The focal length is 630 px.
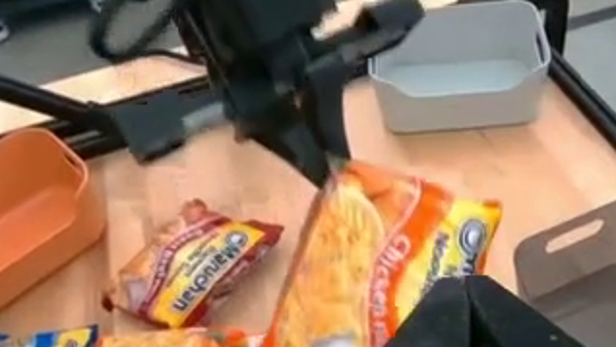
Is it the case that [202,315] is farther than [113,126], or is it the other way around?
[113,126]

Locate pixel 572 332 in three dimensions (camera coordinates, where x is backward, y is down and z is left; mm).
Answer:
(-501, 135, -224)

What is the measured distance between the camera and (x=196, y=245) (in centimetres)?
60.2

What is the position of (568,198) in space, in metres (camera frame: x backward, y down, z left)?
(-0.601, 0.025, -0.263)

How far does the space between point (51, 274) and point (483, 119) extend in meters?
0.480

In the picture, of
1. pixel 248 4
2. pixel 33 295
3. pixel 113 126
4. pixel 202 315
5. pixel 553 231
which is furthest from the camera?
pixel 113 126

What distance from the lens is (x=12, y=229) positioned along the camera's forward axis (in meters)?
0.718

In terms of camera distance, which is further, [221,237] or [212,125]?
[221,237]

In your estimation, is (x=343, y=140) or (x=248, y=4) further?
(x=343, y=140)

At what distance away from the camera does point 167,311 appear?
561 mm

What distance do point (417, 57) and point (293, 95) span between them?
459 millimetres

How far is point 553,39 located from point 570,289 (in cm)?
43.1

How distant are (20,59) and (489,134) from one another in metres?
2.386

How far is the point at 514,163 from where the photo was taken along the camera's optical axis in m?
0.650

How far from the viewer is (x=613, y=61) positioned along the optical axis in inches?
80.14

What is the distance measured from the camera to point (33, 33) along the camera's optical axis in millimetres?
2769

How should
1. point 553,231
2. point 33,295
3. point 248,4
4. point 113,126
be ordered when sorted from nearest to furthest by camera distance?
point 248,4 < point 553,231 < point 33,295 < point 113,126

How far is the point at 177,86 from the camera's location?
83.7cm

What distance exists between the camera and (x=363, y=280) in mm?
321

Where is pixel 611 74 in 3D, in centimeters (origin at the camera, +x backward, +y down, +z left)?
(-199.1, -33.4, -101.9)

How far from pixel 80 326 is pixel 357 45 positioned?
40.5cm

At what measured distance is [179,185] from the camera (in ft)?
2.382

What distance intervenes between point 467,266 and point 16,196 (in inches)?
22.60
